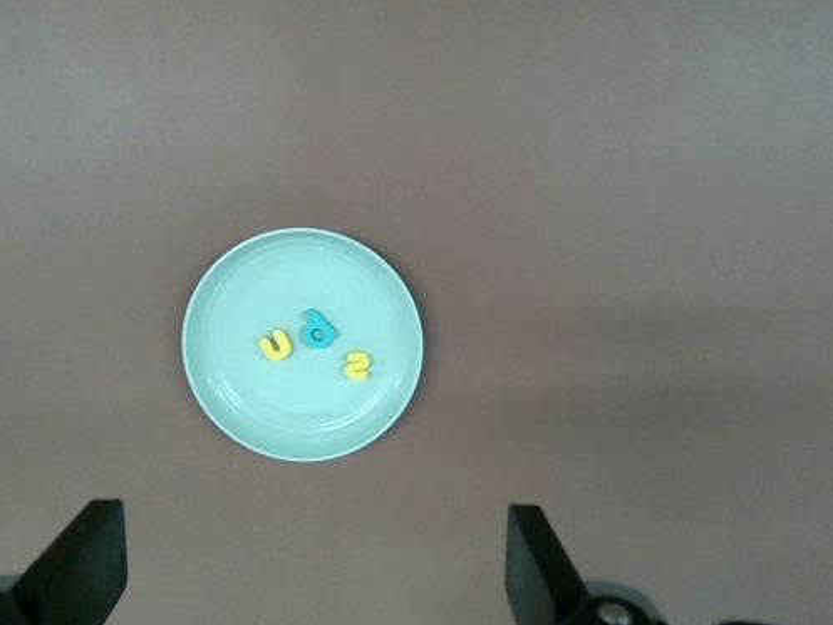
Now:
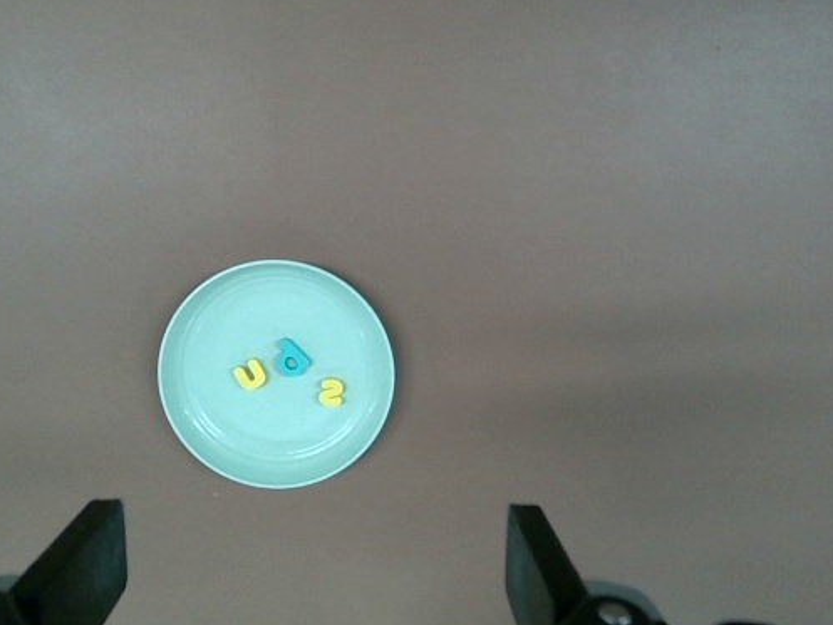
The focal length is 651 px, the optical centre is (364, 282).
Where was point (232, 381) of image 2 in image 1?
[256, 351]
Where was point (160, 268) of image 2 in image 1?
[186, 234]
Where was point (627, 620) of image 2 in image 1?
on the gripper
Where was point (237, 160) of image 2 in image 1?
[268, 124]
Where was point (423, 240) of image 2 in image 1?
[456, 212]
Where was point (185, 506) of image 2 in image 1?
[205, 477]
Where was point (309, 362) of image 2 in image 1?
[335, 334]
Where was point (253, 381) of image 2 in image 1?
[279, 352]
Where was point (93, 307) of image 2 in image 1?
[117, 272]
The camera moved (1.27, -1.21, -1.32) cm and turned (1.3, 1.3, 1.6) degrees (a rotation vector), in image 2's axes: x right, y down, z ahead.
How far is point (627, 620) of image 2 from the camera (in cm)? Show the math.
In image 1: it moves with the camera, so can't triangulate
Depth: about 10.2 cm
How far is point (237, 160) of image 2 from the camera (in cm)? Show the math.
In image 1: (268, 124)
Lens distortion: small
Without the rotation = (268, 124) rotated by (-1.3, -1.3, -1.6) degrees = (249, 142)
Shift in y = 142 - 160 = -18 px
Pixels from centre = 142 - 282 = -140 px
Depth = (focal length * move down - pixels from centre * move ahead) / shift = (651 * (-1.21) - (-140) * (-1.32)) / (-18) = (-787.71 - 184.8) / (-18) = -972.51 / (-18) = 54.0 cm
